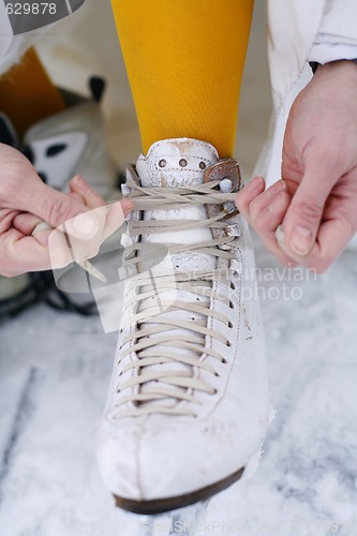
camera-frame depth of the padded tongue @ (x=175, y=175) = 64.6 cm
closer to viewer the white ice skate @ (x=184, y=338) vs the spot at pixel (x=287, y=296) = the white ice skate @ (x=184, y=338)
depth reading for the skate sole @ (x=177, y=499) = 54.5 cm
